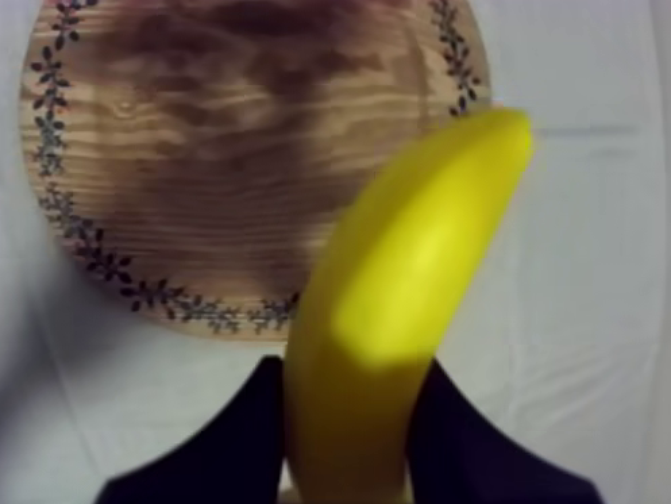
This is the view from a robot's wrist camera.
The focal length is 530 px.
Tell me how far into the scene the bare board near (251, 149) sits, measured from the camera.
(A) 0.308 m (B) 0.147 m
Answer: A
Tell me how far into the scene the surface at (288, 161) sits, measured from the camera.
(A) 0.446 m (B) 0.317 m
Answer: B
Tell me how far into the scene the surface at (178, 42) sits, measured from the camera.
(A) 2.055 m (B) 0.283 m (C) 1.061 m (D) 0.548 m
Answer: B
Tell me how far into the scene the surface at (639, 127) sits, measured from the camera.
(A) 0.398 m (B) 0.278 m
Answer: A
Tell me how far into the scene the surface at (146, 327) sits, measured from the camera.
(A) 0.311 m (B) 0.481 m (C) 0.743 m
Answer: A
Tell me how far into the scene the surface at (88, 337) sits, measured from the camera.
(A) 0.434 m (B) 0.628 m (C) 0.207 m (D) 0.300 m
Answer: D
